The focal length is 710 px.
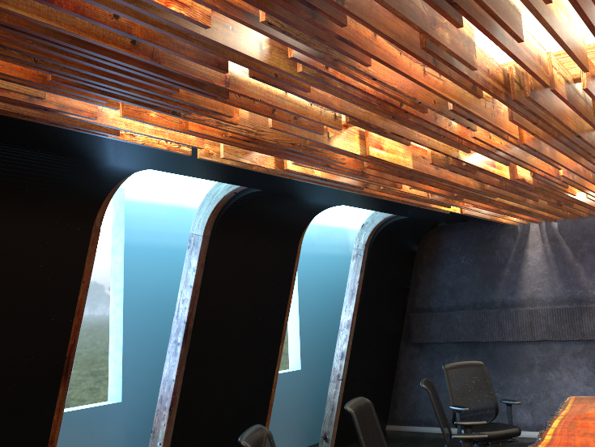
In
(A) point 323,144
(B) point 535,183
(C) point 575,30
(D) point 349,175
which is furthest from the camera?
(B) point 535,183

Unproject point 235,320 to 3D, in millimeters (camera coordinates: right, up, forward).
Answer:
(-649, -1018, 7755)

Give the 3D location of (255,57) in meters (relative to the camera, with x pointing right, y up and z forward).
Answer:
(-0.17, 0.68, 2.88)

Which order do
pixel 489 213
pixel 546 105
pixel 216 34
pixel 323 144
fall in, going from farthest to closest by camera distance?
pixel 489 213, pixel 323 144, pixel 546 105, pixel 216 34

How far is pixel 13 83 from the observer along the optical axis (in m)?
3.11

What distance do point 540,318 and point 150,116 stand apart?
7.75 metres

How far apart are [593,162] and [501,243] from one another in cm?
504

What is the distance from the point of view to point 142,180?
8.16 meters

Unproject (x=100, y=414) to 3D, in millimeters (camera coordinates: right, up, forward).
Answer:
(-1951, -1881, 7440)

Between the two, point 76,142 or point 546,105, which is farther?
point 76,142

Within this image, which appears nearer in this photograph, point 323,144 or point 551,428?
point 323,144

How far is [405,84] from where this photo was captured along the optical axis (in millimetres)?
3451

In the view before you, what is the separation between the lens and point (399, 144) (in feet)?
17.3

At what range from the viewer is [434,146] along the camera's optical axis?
476 cm

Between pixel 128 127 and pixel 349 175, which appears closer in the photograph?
pixel 128 127

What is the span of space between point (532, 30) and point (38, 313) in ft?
13.8

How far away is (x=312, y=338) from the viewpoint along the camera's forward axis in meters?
10.7

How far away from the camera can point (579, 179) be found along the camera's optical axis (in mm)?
6581

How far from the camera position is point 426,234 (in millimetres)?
11129

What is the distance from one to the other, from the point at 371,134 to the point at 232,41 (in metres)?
2.28

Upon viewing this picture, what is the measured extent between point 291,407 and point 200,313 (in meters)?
3.39

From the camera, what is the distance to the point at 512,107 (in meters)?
3.77

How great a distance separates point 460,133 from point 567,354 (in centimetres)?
648
